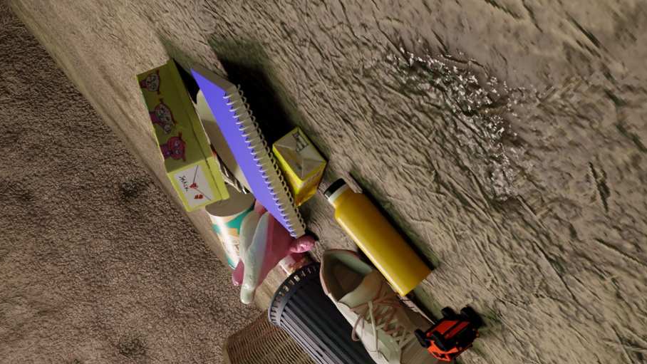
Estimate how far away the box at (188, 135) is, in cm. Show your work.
Opposite edges: (151, 69), (207, 205)
Real span ~ 23.8 cm
Apparent span = sqrt((207 - 151)**2 + (205 - 69)**2) = 147 px
Focal length ~ 650 px
Depth = focal length * real span / apparent span = 650 * 23.8 / 147 = 105.2 cm
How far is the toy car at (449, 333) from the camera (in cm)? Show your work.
Opposite edges: (428, 351), (476, 312)
Real span ~ 6.9 cm
Apparent span = sqrt((476 - 428)**2 + (351 - 312)**2) = 62 px
Depth = focal length * real span / apparent span = 650 * 6.9 / 62 = 72.3 cm
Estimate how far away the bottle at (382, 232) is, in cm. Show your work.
Opposite edges: (330, 184), (417, 285)
Real span ~ 14.8 cm
Apparent span = sqrt((417 - 330)**2 + (285 - 184)**2) = 133 px
Depth = focal length * real span / apparent span = 650 * 14.8 / 133 = 72.3 cm
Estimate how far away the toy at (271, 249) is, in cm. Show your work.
Opposite edges: (286, 228), (240, 301)
Real span ~ 14.3 cm
Apparent span = sqrt((286 - 240)**2 + (301 - 228)**2) = 86 px
Depth = focal length * real span / apparent span = 650 * 14.3 / 86 = 108.1 cm
